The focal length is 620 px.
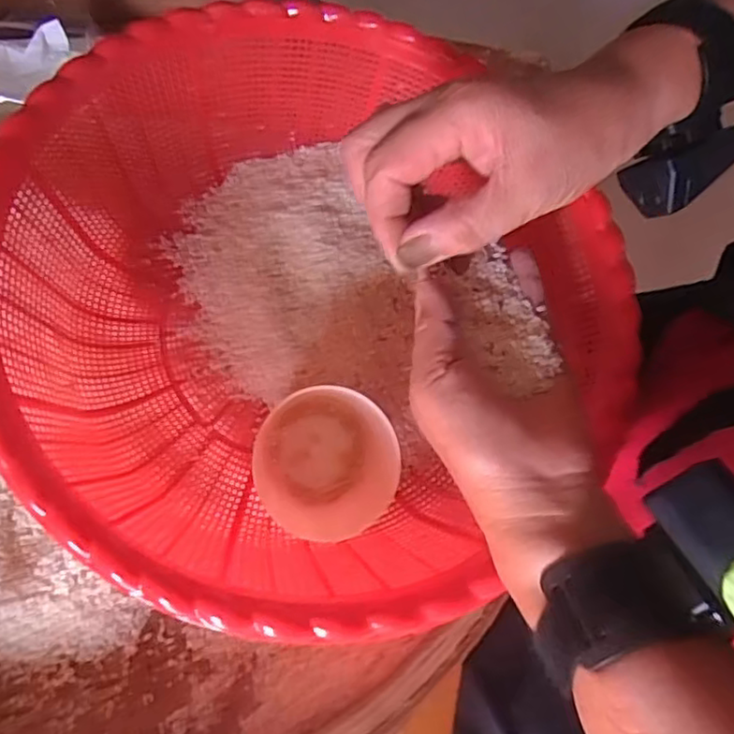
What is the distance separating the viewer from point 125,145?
15.13 inches

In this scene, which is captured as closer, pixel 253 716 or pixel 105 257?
pixel 253 716

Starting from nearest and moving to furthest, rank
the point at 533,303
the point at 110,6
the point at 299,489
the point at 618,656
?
the point at 618,656, the point at 533,303, the point at 299,489, the point at 110,6

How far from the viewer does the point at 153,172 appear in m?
0.415

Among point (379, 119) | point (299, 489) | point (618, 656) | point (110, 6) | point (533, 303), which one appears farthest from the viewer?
point (110, 6)

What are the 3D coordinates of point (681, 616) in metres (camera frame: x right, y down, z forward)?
(0.115, 0.090, 0.247)

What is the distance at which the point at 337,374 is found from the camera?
1.320 ft

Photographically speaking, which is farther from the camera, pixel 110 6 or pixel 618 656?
pixel 110 6

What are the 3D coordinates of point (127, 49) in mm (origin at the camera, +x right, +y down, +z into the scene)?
(-138, -184, 336)

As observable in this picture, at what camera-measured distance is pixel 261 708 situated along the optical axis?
1.193 feet

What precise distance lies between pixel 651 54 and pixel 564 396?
0.163 m

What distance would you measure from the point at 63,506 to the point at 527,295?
0.799 ft

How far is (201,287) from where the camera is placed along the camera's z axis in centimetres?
41.9

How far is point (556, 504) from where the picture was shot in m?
0.271

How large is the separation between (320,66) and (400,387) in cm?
22.7

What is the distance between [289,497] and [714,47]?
32.8cm

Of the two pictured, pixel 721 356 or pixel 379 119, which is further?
pixel 721 356

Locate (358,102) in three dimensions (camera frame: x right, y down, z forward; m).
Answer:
(-0.007, -0.194, 0.437)

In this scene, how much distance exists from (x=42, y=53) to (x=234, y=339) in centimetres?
33.7

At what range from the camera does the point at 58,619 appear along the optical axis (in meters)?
0.365

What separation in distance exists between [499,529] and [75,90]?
12.48 inches

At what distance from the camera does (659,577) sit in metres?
0.255

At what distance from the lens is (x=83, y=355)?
38.0 centimetres
